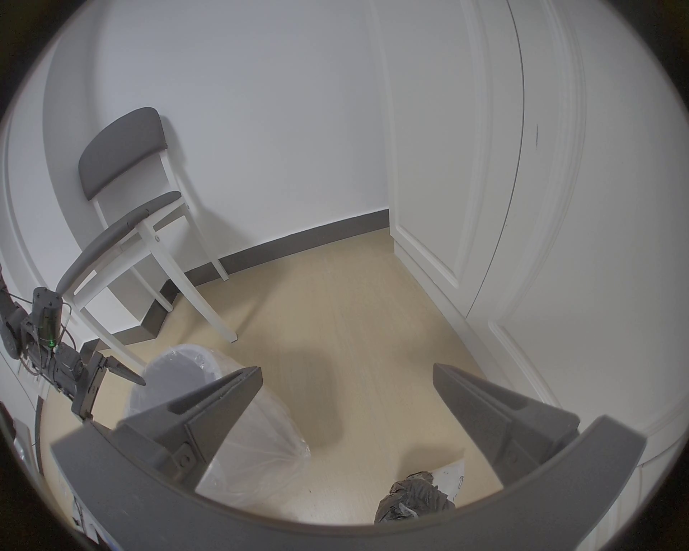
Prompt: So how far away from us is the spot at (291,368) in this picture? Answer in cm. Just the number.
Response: 43.4

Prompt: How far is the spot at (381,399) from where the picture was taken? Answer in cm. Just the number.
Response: 35.0

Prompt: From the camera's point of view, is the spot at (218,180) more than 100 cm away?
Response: no

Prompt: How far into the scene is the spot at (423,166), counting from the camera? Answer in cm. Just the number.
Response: 33.8

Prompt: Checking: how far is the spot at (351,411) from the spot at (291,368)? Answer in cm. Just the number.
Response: 18.4

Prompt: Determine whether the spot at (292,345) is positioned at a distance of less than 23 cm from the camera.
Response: no

